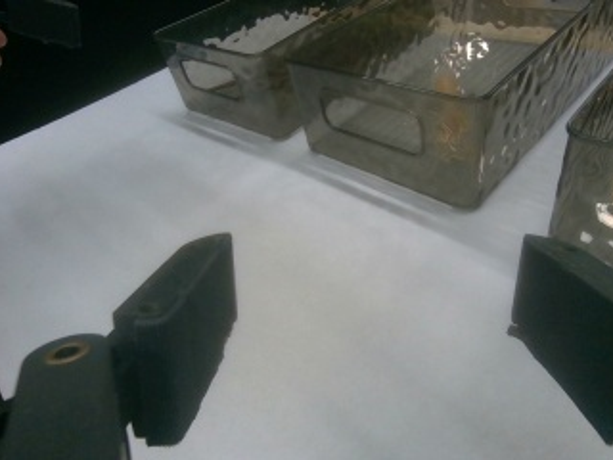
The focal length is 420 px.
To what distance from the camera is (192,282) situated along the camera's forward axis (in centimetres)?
6.7

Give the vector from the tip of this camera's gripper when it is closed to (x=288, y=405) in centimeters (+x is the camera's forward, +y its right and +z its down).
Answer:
(8.0, -2.5, 7.4)

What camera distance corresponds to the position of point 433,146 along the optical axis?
9.33 inches

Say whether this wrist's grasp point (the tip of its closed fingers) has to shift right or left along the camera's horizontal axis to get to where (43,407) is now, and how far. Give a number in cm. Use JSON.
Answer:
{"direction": "left", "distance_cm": 4.8}

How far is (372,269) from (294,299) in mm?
48

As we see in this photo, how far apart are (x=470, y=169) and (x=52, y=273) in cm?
28.5

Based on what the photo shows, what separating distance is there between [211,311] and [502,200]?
0.759ft

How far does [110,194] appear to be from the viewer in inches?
14.18

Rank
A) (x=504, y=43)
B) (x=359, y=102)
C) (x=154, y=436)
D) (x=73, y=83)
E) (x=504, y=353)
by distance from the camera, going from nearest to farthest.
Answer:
(x=154, y=436), (x=504, y=353), (x=359, y=102), (x=504, y=43), (x=73, y=83)

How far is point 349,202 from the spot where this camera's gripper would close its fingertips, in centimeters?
17.7

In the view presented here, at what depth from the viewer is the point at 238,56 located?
0.320 m

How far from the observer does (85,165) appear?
40.7 centimetres

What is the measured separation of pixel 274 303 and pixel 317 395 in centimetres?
6.1

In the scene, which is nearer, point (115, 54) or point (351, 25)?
point (351, 25)

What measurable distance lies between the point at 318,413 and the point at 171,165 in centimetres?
26.4

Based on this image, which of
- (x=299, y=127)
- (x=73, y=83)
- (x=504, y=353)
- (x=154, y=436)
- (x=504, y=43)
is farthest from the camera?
(x=73, y=83)

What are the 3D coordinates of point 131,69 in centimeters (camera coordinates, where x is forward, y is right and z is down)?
(65.1, -26.5, -24.3)

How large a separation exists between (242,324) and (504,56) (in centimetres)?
35.2

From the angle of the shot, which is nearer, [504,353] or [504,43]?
[504,353]

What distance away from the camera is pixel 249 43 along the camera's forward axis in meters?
0.479

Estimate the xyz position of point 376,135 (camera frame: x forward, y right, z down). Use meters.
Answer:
(0.274, 0.047, -0.063)

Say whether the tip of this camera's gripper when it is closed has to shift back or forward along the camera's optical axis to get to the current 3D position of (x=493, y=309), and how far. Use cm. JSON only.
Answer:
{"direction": "forward", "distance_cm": 9.1}

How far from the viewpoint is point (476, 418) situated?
0.550 ft

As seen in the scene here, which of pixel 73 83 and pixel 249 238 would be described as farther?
pixel 73 83

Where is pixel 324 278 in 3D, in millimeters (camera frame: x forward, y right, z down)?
(241, 11, 28)

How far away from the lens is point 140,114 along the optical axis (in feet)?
1.530

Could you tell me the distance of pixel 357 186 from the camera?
11.64 inches
